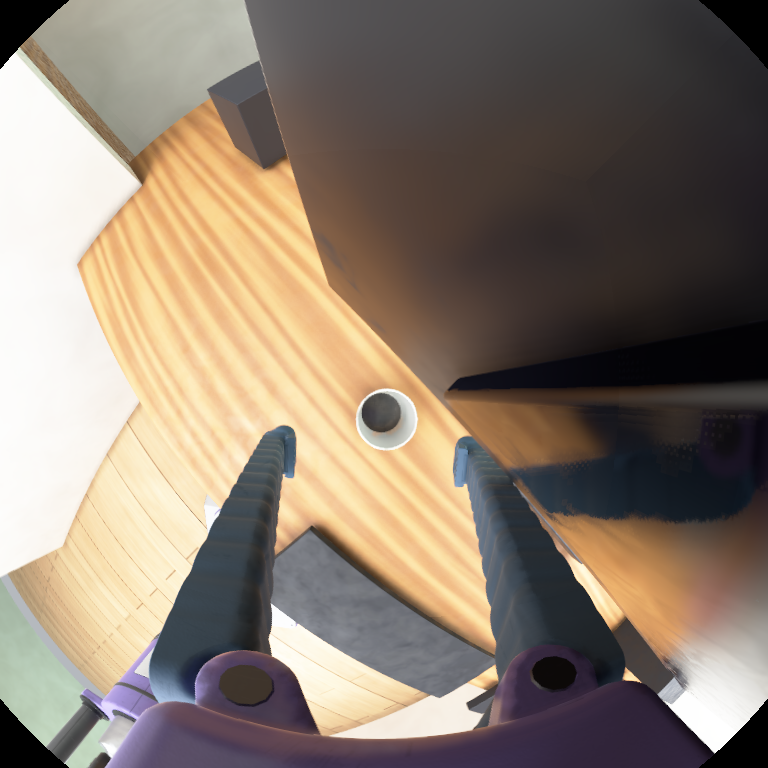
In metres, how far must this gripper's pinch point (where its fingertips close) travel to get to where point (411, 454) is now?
0.186

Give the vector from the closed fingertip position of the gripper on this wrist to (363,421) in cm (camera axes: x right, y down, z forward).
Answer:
(-2.3, -1.4, 16.7)

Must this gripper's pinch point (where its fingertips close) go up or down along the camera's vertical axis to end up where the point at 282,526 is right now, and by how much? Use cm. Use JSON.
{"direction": "down", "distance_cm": 17.1}

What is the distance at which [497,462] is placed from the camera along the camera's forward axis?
0.537ft

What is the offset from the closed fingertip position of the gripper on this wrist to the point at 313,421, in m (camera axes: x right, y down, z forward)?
(-0.103, -0.013, 0.166)

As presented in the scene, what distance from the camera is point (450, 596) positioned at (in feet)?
1.519

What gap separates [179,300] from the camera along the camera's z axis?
452mm

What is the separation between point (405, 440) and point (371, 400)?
0.445ft

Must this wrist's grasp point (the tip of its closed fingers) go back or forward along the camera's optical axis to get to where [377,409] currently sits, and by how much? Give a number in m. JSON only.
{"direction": "forward", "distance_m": 0.169}

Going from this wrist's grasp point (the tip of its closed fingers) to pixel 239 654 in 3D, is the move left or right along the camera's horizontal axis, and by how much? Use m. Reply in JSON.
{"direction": "left", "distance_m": 0.017}

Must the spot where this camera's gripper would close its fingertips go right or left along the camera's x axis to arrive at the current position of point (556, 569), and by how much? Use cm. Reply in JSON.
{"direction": "right", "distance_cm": 6.2}

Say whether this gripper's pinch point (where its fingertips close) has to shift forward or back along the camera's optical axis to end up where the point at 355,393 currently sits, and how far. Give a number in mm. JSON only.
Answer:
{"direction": "forward", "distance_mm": 172}

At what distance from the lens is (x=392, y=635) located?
1.384ft

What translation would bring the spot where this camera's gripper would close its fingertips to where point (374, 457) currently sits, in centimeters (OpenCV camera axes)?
(-0.7, 4.5, 17.0)

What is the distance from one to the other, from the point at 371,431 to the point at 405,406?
0.246 ft

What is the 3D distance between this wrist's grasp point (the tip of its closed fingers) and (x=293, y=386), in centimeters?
22.5

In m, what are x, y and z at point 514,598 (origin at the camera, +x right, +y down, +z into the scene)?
(0.037, 0.061, 0.064)

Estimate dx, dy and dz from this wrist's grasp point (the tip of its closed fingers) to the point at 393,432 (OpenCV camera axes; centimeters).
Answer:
(2.2, -0.1, 13.8)

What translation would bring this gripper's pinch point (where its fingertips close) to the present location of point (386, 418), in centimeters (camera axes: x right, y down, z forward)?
(1.2, -1.8, 16.9)

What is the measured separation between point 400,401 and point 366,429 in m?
0.063
